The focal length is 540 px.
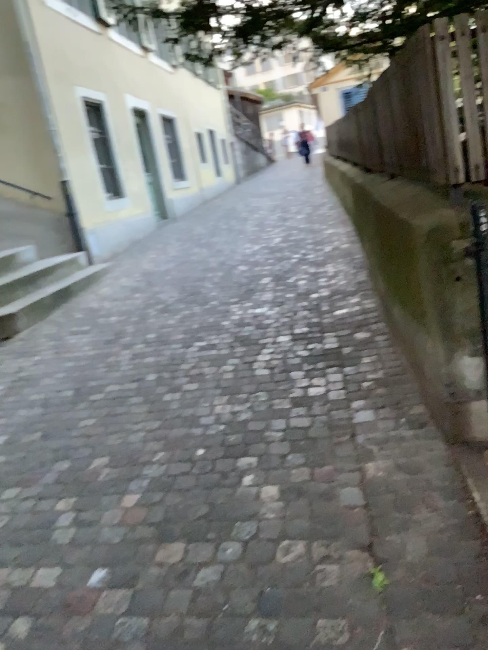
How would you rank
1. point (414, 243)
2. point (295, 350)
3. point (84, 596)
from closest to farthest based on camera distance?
point (84, 596)
point (414, 243)
point (295, 350)

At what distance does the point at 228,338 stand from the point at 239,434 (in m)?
1.32

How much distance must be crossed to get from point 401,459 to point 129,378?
1.88m

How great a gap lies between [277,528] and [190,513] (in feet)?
1.19

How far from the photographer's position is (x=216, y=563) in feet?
6.01

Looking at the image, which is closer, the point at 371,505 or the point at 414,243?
the point at 371,505

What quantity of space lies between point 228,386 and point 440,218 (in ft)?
5.15

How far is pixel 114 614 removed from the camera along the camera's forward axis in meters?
1.69

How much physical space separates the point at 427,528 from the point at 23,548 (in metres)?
1.49

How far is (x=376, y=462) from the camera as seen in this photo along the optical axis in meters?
2.21

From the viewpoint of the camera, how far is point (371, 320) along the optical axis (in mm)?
3680

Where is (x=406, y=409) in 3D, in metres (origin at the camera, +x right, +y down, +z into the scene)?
(0.76, 0.42, 2.53)

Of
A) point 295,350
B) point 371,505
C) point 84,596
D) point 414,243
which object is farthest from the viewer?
point 295,350

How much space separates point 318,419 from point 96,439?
44.4 inches

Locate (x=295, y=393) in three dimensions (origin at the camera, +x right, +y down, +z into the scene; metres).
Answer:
(0.28, 0.41, 2.92)

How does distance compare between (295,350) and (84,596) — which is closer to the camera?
(84,596)

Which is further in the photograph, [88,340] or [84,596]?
[88,340]

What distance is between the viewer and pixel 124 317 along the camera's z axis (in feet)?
15.7

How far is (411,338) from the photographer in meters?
2.54

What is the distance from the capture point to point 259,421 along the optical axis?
2709 millimetres

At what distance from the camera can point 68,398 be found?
3312 millimetres

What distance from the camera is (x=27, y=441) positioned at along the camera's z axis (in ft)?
9.42

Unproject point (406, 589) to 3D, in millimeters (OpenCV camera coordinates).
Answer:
(486, 806, 1609)
